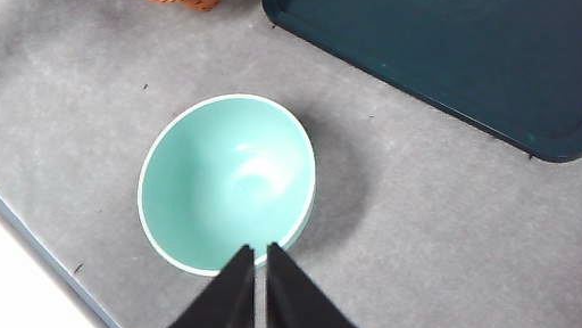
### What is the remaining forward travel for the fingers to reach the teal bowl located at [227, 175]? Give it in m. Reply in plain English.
The axial distance from the jaws to the teal bowl located at [227, 175] is 0.240 metres.

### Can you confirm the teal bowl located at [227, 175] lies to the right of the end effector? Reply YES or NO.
NO

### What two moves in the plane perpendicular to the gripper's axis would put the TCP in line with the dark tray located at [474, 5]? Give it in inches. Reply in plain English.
Aligning the claw with the dark tray located at [474, 5] in the tool frame takes 6.1 inches right and 1.0 inches up.

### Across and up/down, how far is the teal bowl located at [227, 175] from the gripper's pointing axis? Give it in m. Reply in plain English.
The in-plane displacement from the gripper axis to the teal bowl located at [227, 175] amounts to 0.023 metres left and 0.092 metres down.

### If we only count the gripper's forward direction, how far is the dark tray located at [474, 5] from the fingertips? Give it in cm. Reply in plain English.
Along the gripper's pointing direction, the dark tray located at [474, 5] lies ahead of the fingertips by 27.6 centimetres.

